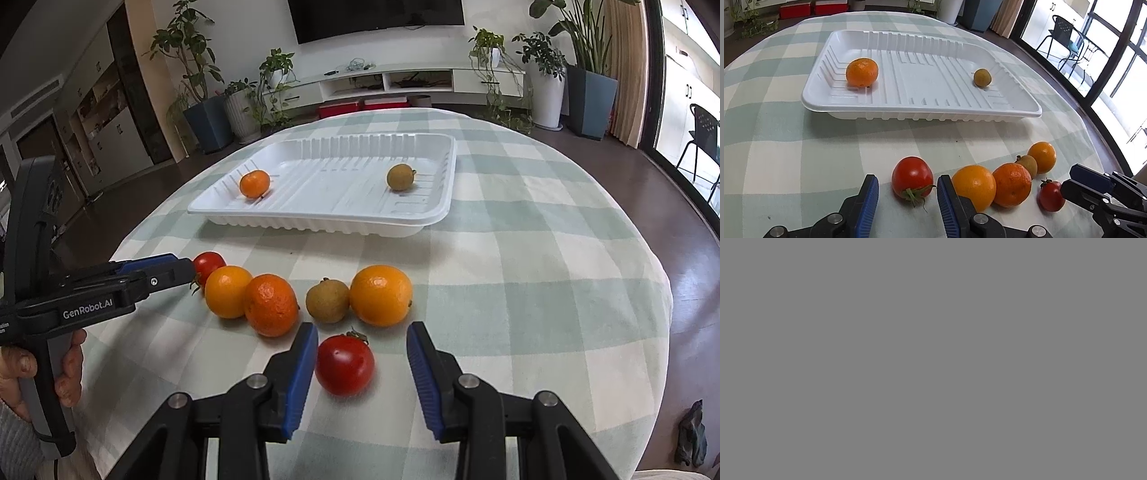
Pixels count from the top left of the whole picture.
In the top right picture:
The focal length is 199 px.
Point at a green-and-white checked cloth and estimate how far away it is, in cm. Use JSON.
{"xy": [762, 130], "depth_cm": 17.1}
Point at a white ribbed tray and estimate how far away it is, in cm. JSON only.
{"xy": [923, 114], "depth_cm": 19.3}
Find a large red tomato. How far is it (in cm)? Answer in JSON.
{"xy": [912, 177], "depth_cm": 14.4}
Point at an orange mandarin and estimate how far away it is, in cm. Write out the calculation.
Position in the image: (861, 72)
Edge pixels: (845, 73), (878, 73)
Size in the image = 878 - 845 = 33 px
True size ≈ 3.9 cm
Depth = focal length × true size / size in the image = 199 × 3.9 / 33 = 23.5 cm
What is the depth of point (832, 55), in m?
0.26
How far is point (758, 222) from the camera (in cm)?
11.3
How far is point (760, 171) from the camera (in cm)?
14.2
